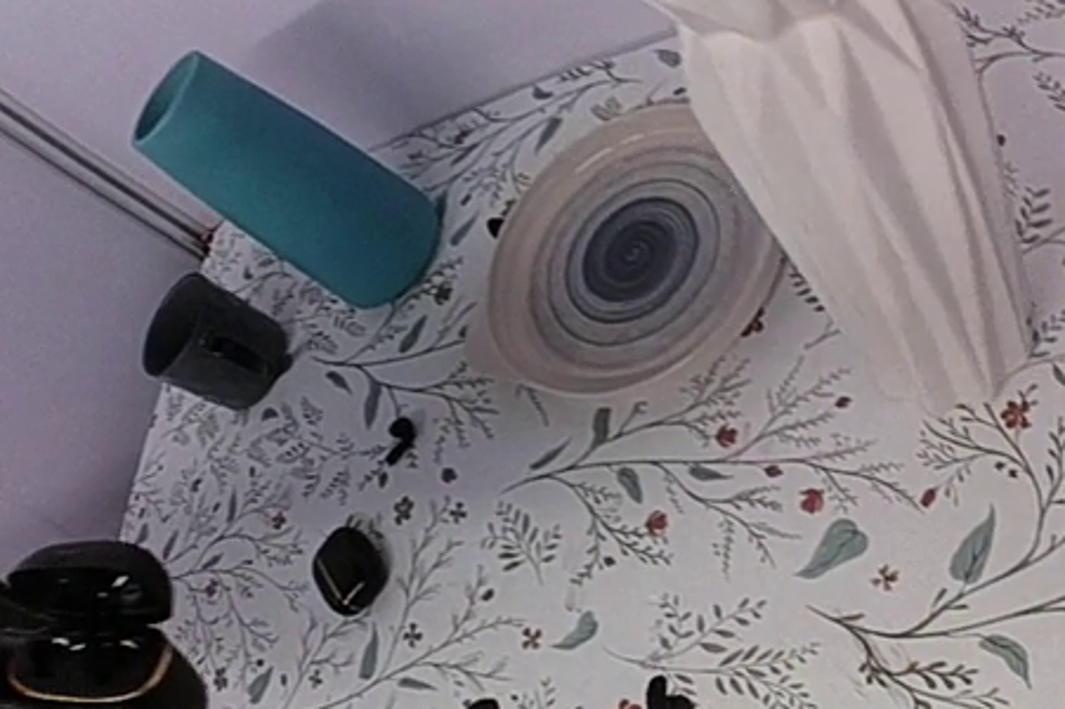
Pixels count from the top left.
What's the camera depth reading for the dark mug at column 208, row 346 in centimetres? 56.2 centimetres.
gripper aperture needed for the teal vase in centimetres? 8.4 centimetres.
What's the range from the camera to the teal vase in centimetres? 48.4 centimetres.
